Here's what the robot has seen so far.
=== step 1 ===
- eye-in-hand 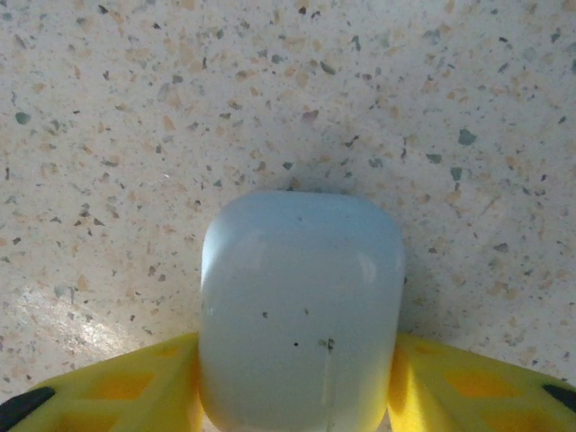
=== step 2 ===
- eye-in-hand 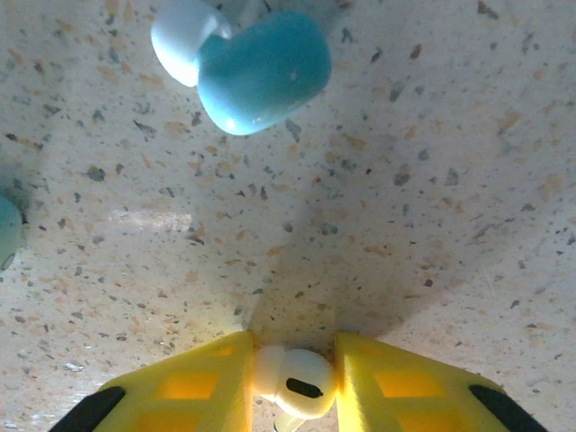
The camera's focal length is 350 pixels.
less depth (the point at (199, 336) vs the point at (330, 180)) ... point at (330, 180)
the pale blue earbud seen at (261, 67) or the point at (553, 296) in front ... pale blue earbud seen at (261, 67)
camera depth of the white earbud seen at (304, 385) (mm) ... 85
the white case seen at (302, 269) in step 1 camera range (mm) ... 70
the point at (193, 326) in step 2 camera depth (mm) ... 91
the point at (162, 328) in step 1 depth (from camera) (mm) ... 94
